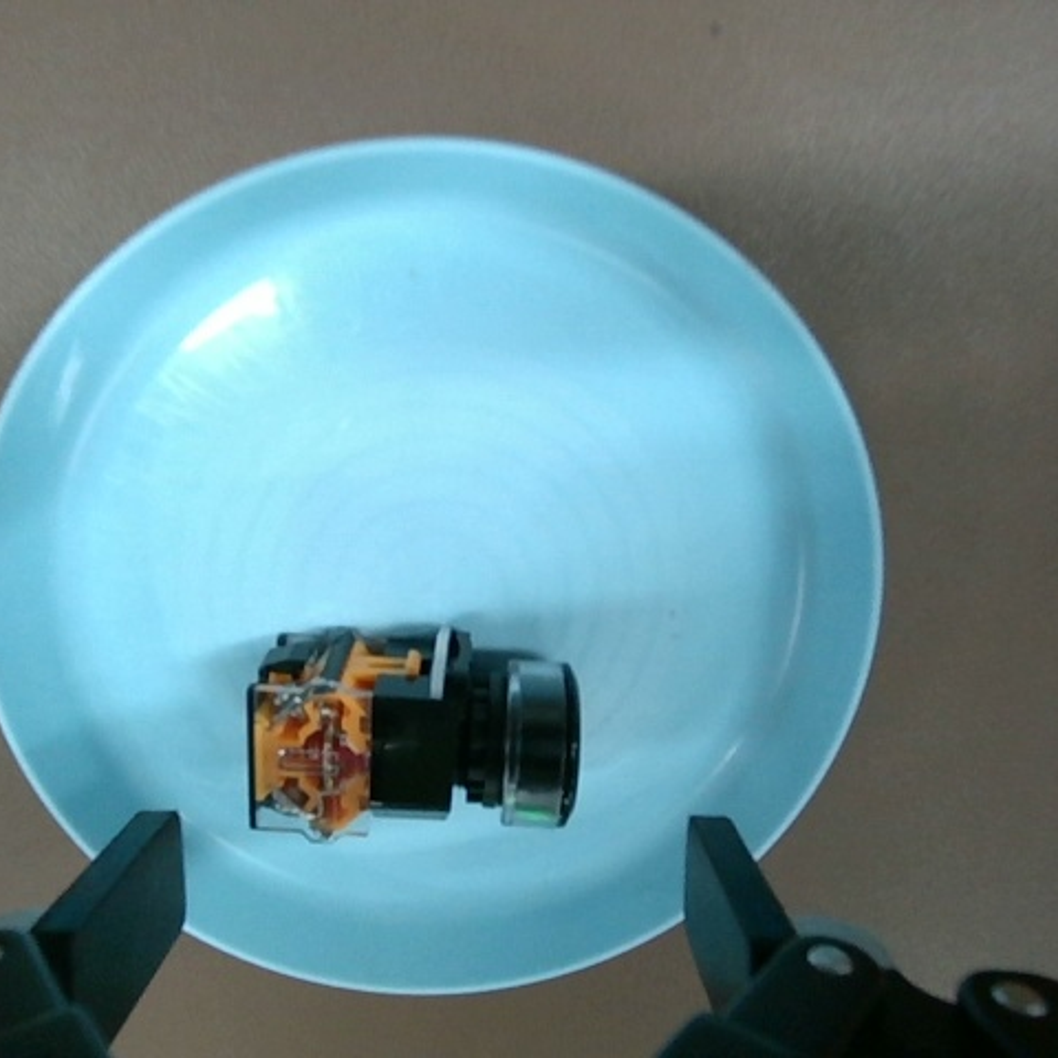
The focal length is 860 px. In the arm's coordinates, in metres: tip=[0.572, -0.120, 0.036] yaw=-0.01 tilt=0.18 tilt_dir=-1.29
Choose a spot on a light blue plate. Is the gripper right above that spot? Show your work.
Light blue plate: at (400, 380)
Going straight down, the gripper lands at: (434, 826)
Gap right in the image ≈ -0.005 m
Gap up in the image ≈ 0.089 m
Image right, in the arm's axes = (cos(yaw), sin(yaw)) = (cos(-0.01), sin(-0.01)) = (1.000, -0.010)
Image up, in the arm's axes = (-sin(yaw), cos(yaw)) = (0.010, 1.000)
Move = gap right × image right + gap up × image up = -0.005 × (1.000, -0.010) + 0.089 × (0.010, 1.000) = (-0.004, 0.089) m
Goal = tip + move = (0.572, -0.120) + (-0.004, 0.089) = (0.568, -0.031) m
Distance to move = √((-0.004)² + 0.089²) = 0.089 m
Lined up (within 0.02 m)? 0.089 ≥ 0.02, so no
